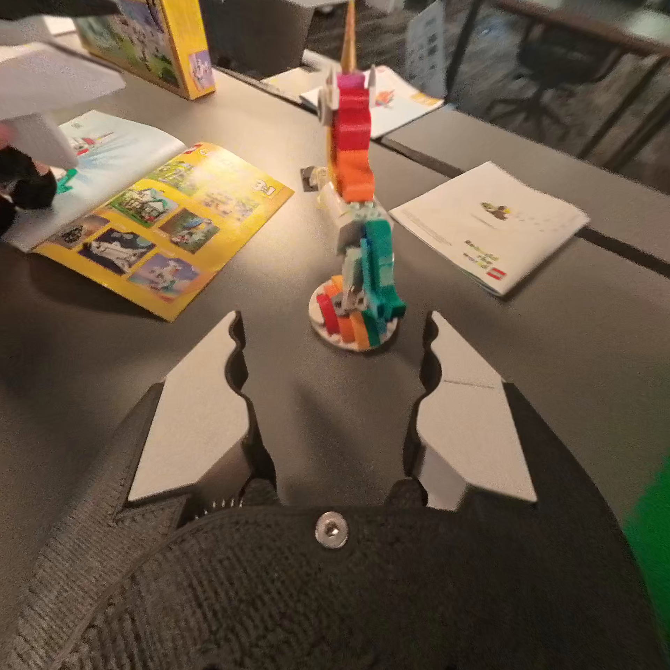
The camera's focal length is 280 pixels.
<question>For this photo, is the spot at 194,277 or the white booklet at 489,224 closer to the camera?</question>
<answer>the spot at 194,277</answer>
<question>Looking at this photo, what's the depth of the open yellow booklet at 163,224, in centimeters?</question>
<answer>21.4 centimeters</answer>
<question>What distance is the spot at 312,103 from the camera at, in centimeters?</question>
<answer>36.2 centimeters</answer>
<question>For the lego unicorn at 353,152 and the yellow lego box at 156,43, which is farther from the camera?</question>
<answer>the yellow lego box</answer>
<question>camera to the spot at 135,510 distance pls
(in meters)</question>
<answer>0.057 meters</answer>
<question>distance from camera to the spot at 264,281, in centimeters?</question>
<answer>21.1 centimeters</answer>
